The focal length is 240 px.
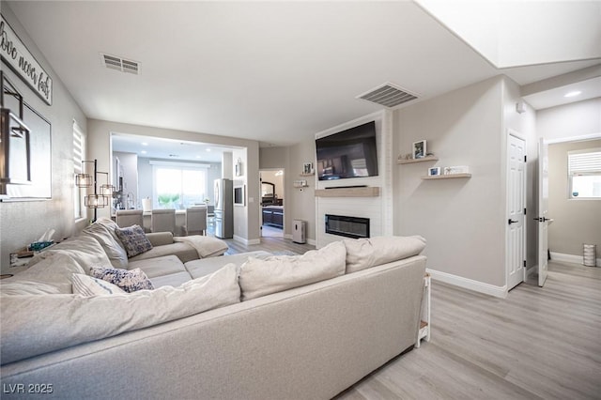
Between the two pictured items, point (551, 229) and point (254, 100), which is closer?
point (254, 100)

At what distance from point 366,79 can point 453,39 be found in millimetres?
954

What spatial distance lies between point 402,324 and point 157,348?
161 cm

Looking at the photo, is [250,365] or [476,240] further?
[476,240]

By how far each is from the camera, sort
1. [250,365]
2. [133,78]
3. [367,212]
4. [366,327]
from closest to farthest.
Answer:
[250,365] → [366,327] → [133,78] → [367,212]

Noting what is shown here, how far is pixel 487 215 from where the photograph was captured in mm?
3035

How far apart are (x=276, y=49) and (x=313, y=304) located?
2284mm

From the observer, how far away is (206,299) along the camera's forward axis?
3.48 ft

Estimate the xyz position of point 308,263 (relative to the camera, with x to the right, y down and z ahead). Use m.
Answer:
(0.05, 0.36, 1.39)

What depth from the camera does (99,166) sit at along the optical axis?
439 centimetres

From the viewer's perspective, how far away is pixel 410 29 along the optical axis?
6.77 feet

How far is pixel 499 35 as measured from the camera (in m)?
2.62

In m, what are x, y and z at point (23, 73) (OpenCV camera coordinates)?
(-2.14, -0.97, 1.86)

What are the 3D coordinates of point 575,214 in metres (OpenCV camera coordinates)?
(4.78, 0.25, 4.21)

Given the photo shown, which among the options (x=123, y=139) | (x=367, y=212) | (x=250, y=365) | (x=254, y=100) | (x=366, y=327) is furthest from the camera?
(x=123, y=139)

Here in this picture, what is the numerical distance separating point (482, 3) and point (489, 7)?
186mm

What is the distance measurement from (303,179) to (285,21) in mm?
4700

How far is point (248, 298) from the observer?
120 centimetres

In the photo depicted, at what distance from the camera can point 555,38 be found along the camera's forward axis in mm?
2617

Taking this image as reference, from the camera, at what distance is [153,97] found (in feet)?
11.2

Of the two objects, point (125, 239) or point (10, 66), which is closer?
point (10, 66)

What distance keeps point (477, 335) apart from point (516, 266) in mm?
1716

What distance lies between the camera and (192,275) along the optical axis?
242 cm
